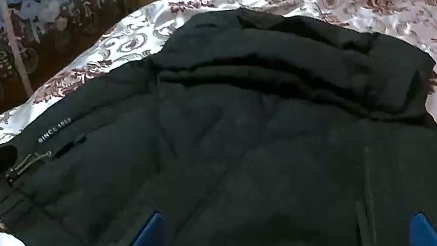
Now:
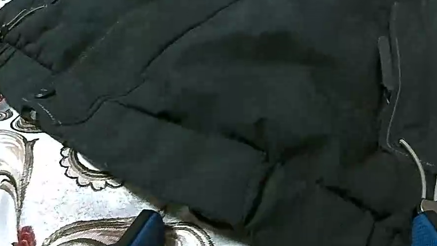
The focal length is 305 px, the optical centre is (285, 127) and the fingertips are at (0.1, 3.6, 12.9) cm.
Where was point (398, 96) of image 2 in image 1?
out of view
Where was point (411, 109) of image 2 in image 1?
out of view
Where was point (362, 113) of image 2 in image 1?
out of view
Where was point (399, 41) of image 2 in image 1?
[373, 198]
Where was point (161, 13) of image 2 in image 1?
[170, 186]
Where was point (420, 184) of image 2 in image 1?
out of view
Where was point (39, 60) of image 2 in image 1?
[63, 226]
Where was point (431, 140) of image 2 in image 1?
out of view
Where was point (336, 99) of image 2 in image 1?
out of view
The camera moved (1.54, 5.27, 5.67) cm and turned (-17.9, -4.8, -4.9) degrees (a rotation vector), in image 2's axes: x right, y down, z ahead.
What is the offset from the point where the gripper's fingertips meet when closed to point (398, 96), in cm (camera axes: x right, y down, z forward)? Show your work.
Match in image 1: out of view, so can't triangulate
Depth by eye ≈ 17.2 cm
Right of the camera ≈ 6.7 cm
Down from the camera ≈ -1.8 cm
Offset = (right, down, depth) − fingertips = (6.7, -1.8, 17.2) − (0.1, 3.6, 12.9) = (6.6, -5.4, 4.3) cm
Is that point where the fingertips would close? no
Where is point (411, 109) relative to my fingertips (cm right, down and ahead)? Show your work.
Match in image 1: out of view, so can't triangulate
Depth by eye ≈ 16.9 cm
Right of the camera ≈ 7.4 cm
Down from the camera ≈ -1.0 cm
Offset = (right, down, depth) − fingertips = (7.4, -1.0, 16.9) − (0.1, 3.6, 12.9) = (7.3, -4.6, 4.0) cm
Is that point where the fingertips would close? no
